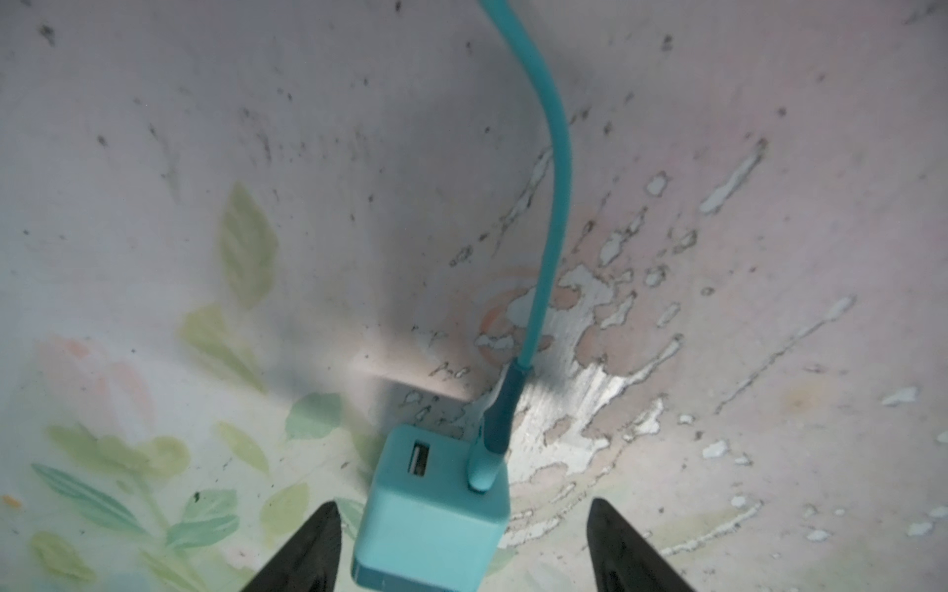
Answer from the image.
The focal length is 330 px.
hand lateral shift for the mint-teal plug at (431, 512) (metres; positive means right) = -0.009
